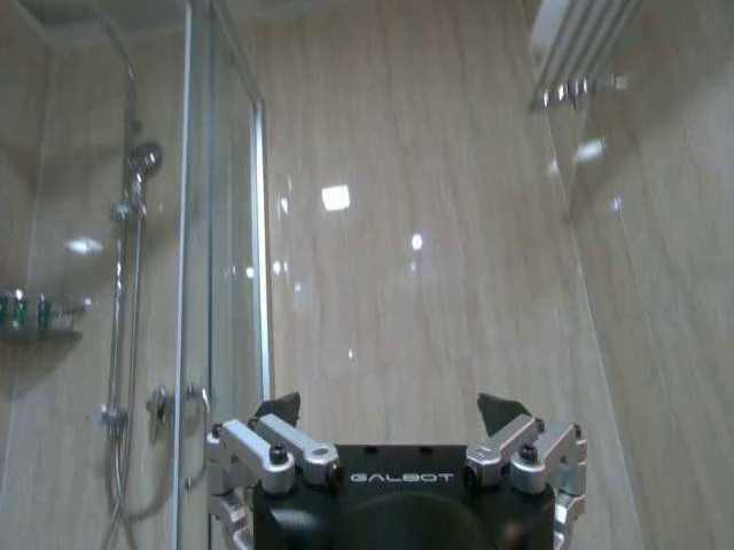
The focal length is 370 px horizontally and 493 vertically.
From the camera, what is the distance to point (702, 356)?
0.836 m

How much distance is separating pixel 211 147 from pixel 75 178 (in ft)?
2.701

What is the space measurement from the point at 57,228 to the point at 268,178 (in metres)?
0.807

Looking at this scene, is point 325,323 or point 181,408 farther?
point 325,323

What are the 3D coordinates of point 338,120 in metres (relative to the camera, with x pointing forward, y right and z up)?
(1.472, -0.121, 0.474)

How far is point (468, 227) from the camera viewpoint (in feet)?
4.393

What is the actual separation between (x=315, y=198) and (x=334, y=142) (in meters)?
0.191

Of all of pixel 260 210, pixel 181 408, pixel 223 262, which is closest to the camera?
pixel 181 408

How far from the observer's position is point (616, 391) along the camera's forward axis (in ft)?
3.770

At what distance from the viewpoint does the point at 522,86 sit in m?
1.447

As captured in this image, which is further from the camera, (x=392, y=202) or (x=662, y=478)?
(x=392, y=202)

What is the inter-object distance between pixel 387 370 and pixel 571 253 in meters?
0.701

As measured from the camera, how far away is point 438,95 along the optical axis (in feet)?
4.818

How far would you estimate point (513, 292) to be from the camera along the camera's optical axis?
127.4cm

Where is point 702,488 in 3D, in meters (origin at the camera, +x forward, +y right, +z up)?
(0.865, 0.770, -0.359)

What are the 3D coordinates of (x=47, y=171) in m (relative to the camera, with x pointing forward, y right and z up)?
(1.472, -1.268, 0.327)

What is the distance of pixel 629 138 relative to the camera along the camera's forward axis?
1.031m

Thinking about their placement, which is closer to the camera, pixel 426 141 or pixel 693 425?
pixel 693 425

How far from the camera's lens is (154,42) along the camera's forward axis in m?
1.591

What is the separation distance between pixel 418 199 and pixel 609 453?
86.6 cm

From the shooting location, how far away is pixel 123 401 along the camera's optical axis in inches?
49.04

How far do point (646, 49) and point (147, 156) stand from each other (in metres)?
1.660

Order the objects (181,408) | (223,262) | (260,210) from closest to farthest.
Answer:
(181,408), (223,262), (260,210)
